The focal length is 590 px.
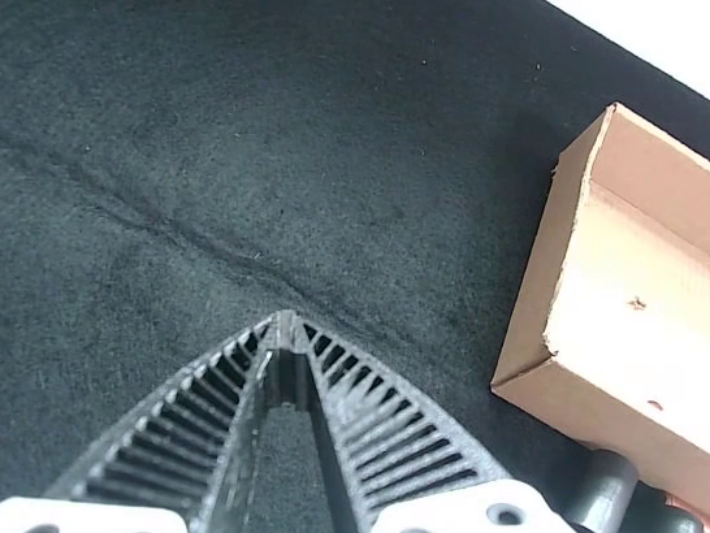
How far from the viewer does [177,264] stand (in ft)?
0.66

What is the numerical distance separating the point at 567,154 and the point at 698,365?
0.378 ft

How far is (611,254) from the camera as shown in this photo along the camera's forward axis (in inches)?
11.21

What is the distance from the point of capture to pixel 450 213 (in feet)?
0.87

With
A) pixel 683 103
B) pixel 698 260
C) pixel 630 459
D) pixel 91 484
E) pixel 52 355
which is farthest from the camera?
pixel 683 103

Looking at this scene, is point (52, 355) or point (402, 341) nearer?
point (52, 355)

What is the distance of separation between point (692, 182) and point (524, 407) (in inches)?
5.87

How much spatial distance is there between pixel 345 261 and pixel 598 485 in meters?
0.12

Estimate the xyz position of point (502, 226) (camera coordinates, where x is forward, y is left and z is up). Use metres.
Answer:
(0.274, -0.068, 0.018)

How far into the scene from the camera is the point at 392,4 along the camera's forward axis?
1.070 ft

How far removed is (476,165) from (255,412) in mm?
211

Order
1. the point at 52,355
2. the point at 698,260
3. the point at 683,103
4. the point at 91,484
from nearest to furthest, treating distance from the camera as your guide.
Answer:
the point at 91,484, the point at 52,355, the point at 698,260, the point at 683,103

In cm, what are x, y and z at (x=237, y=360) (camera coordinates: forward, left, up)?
(11.4, 2.3, -1.8)

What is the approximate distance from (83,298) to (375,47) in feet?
0.64

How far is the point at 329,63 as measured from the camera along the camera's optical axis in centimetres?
28.3

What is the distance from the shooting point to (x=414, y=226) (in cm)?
25.3

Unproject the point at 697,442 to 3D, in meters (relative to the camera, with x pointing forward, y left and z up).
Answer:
(0.199, -0.112, -0.058)

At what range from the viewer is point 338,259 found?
230 millimetres

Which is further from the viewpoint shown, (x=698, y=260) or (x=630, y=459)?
(x=698, y=260)

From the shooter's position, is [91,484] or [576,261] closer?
[91,484]

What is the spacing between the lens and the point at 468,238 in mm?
262

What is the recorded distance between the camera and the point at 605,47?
0.39m

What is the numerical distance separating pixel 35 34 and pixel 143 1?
0.166 feet
